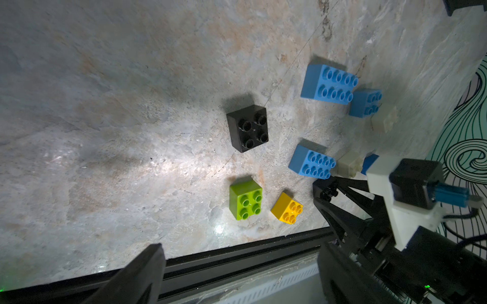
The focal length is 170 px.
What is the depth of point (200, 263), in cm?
20.7
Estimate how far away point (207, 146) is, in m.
0.159
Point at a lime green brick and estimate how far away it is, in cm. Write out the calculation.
Location: (246, 192)
Edges: (229, 200), (261, 199)
Size in pixels = sqrt((261 - 229)^2 + (200 - 199)^2) = 32 px
True size ≈ 3.5 cm
Depth = focal length * true size / size in pixels = 170 * 3.5 / 32 = 18.6 cm
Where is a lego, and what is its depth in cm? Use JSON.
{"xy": [328, 84], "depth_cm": 18.2}
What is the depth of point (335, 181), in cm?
26.8
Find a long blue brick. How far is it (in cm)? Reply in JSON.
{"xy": [312, 164], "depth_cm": 21.7}
